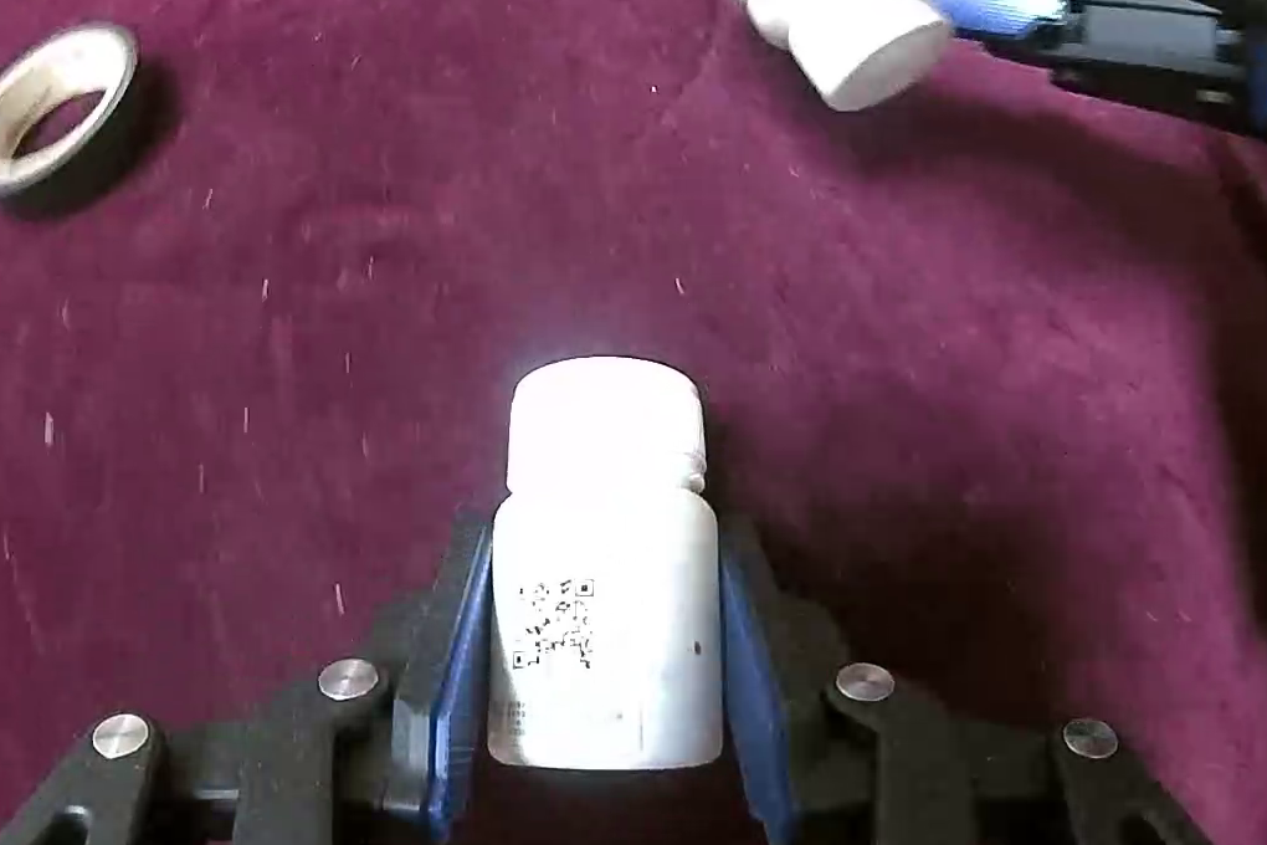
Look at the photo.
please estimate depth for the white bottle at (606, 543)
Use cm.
around 9.9 cm

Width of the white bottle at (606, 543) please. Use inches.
around 1.2 in

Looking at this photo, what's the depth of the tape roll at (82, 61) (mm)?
around 168 mm

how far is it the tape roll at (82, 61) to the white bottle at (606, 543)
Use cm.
around 19.5 cm

